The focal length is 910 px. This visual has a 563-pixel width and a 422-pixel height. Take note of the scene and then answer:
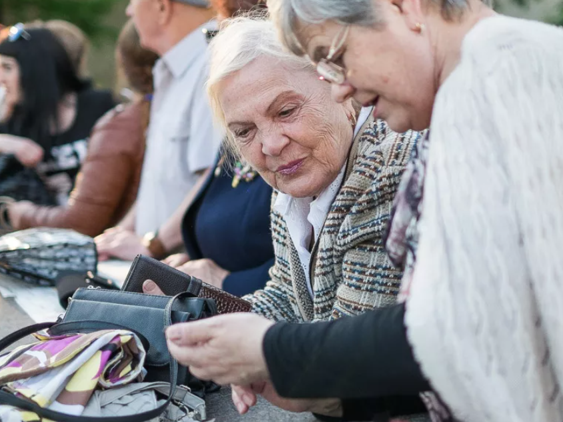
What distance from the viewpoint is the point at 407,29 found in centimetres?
161

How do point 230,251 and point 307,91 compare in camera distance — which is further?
point 230,251

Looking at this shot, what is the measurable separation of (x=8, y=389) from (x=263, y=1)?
1.64m

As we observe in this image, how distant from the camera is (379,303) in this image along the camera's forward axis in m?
2.02

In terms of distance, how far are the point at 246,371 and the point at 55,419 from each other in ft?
1.54

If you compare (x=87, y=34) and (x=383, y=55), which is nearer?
(x=383, y=55)

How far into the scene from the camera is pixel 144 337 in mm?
2159

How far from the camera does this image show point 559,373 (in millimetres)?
1468

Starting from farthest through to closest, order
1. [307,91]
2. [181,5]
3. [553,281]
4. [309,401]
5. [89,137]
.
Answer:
1. [89,137]
2. [181,5]
3. [307,91]
4. [309,401]
5. [553,281]

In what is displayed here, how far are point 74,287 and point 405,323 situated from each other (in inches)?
84.7

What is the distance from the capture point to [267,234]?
3.17 m

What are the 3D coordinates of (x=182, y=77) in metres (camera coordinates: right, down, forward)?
(-0.48, -0.64, 4.38)

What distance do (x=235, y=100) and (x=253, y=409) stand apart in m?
0.77

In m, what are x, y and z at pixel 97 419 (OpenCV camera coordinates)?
(-0.38, 0.42, 1.86)

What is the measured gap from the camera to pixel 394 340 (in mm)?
1487

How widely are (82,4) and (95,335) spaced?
13.7 m

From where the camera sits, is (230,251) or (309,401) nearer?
(309,401)

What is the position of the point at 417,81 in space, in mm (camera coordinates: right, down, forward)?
(247, -236, 1654)

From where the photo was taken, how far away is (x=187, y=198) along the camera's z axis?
13.5 ft

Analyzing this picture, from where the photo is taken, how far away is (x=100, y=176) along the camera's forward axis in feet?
15.5

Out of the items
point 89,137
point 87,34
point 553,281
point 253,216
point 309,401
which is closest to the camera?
point 553,281

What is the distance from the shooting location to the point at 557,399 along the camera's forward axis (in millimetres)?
1516

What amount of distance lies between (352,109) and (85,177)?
2.67m
